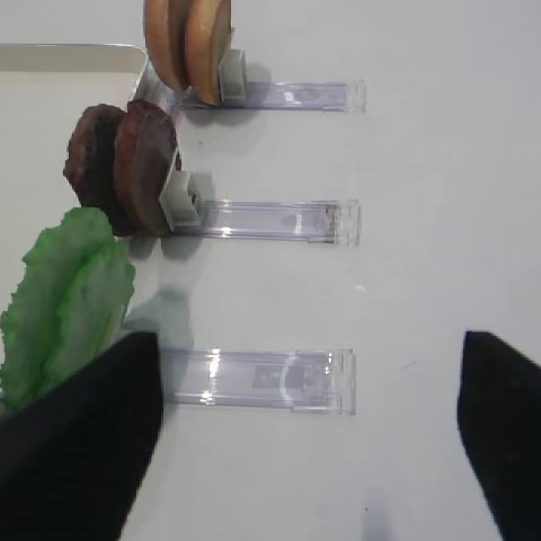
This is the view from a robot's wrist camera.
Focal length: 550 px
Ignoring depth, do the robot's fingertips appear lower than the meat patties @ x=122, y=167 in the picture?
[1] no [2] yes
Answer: 2
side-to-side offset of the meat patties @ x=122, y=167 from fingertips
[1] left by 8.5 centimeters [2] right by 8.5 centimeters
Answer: 1
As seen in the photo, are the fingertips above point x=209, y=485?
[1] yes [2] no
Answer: 1
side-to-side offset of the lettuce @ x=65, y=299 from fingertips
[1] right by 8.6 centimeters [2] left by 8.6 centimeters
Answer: 2
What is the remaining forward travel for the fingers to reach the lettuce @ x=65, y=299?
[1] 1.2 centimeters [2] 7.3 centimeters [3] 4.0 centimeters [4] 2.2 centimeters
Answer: 2
